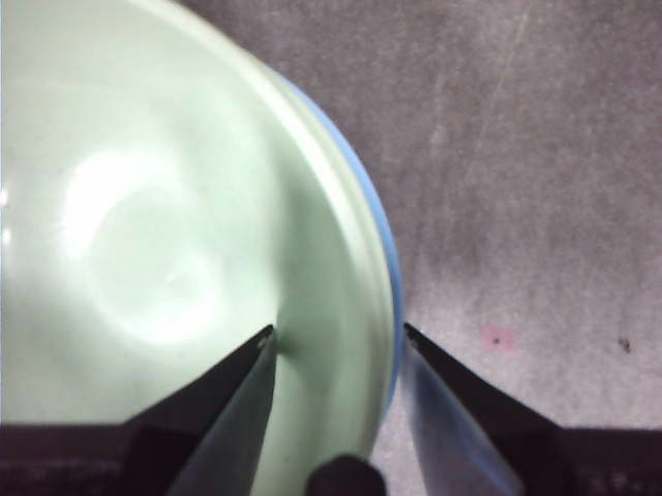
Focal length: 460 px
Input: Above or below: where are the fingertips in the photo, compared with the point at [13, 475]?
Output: above
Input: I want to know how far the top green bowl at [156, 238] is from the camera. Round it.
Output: 6 inches
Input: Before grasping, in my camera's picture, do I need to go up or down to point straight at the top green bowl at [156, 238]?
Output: up
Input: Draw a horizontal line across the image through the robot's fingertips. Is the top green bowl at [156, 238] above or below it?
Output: above
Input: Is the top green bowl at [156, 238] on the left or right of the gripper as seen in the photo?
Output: left
